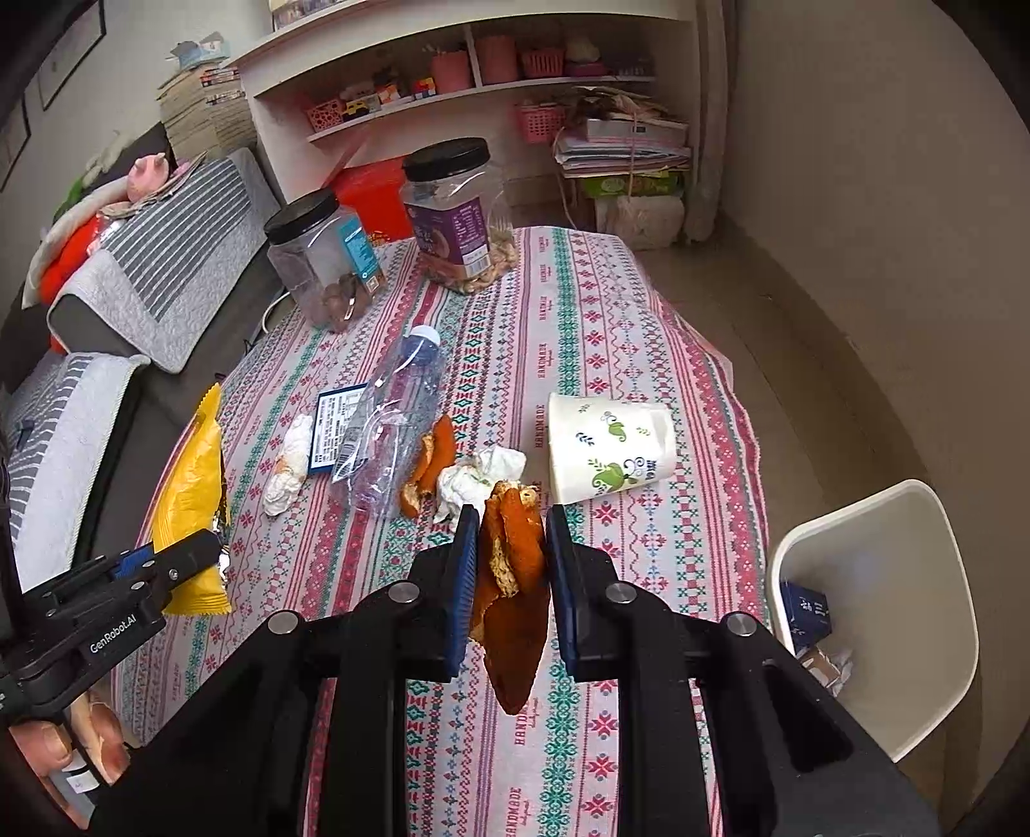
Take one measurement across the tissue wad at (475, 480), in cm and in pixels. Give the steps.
Physical size ~ 7.2 cm
Opposite edges: (435, 515), (513, 449)
Apparent size = sqrt((513 - 435)**2 + (515 - 449)**2) = 102 px
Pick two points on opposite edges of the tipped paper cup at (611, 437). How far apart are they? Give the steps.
Physical size ~ 6.2 cm
Opposite edges: (611, 399), (611, 492)
Apparent size = 492 - 399 = 93 px
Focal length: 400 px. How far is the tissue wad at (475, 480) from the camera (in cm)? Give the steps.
Distance from the camera = focal length * physical size / apparent size = 400 * 7.2 / 102 = 28.2 cm
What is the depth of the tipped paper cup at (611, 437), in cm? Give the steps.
Distance from the camera = focal length * physical size / apparent size = 400 * 6.2 / 93 = 26.7 cm
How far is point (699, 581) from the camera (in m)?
0.229
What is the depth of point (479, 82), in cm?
75.8
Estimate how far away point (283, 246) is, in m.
0.355
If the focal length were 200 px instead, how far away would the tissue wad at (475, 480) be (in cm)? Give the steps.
Distance from the camera = focal length * physical size / apparent size = 200 * 7.2 / 102 = 14.1 cm
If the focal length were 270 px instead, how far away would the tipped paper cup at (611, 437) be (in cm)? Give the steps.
Distance from the camera = focal length * physical size / apparent size = 270 * 6.2 / 93 = 18.0 cm
